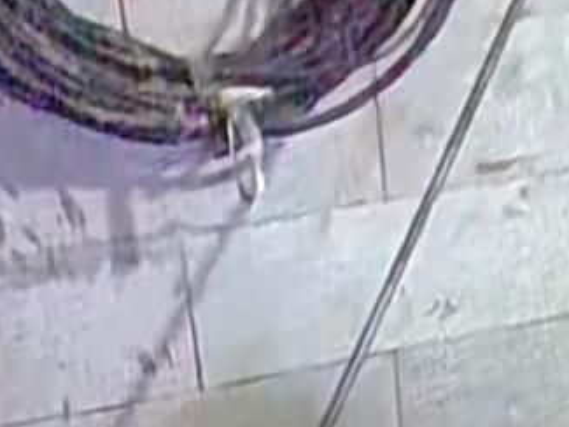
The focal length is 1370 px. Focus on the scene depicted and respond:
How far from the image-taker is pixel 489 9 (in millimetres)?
1388

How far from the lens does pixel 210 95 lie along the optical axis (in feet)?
4.254

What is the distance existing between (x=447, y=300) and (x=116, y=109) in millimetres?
448

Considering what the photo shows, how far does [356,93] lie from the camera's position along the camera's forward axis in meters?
1.392

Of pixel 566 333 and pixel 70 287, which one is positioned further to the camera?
pixel 566 333

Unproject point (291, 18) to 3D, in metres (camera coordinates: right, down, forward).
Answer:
(0.008, -0.184, 1.315)

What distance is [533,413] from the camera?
170.1 centimetres

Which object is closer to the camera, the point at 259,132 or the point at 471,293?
the point at 259,132

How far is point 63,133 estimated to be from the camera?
1.414 meters

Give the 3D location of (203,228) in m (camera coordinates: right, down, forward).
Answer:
(-0.084, 0.016, 1.458)

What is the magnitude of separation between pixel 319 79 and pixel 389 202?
186 millimetres

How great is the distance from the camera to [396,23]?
53.56 inches

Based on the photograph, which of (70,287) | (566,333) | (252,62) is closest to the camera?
(252,62)

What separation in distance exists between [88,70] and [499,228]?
498 millimetres

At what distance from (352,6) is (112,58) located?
23.9cm

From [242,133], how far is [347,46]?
0.442 ft

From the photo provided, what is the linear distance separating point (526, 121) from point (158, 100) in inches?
16.73

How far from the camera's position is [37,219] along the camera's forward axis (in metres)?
1.455

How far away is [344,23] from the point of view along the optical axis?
1329 mm

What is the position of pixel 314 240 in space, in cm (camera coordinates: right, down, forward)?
(3.2, 2.9, 147.5)

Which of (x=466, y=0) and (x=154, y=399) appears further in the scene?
(x=154, y=399)

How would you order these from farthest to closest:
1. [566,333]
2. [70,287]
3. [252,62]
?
[566,333] → [70,287] → [252,62]

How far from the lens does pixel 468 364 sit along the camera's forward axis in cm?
163.8
